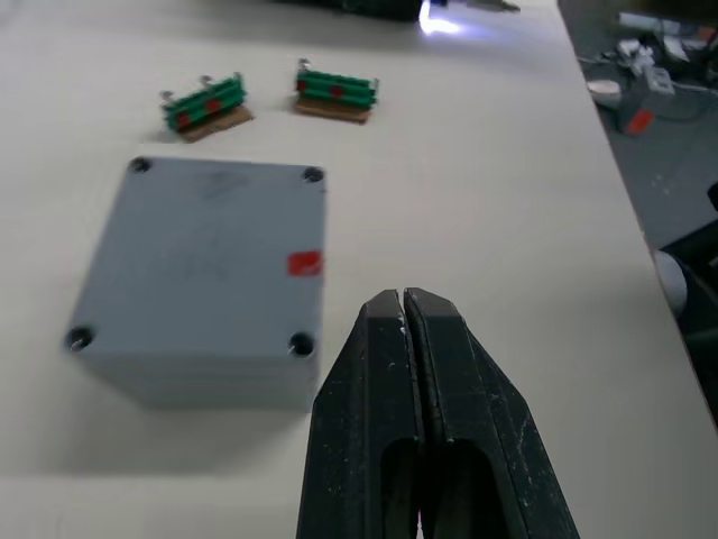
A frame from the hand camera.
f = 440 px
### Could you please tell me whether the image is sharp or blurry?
The image is rather soft and blurry overall.

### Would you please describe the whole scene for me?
A grey box with a red mark and a dark hole at each corner of its top sits on a white table, with the black gripper fingers reaching in from the bottom edge. Behind it are two small green parts with red marks, each on a brown base, and a dark object with a bright light is partly visible at the top. To the right, beyond the table's edge, there is a grey floor with some clutter on it.

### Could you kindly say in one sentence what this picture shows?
The picture shows a black gripper over a white table that holds a grey box and two small green parts.

### Judging from the image, how far is the lid @ (209, 254) from the spot at (121, 225)? Give it in meters.
roughly 0.030m

### Find the depth of the lid @ (209, 254). Give it in meters.
Roughly 0.139m.

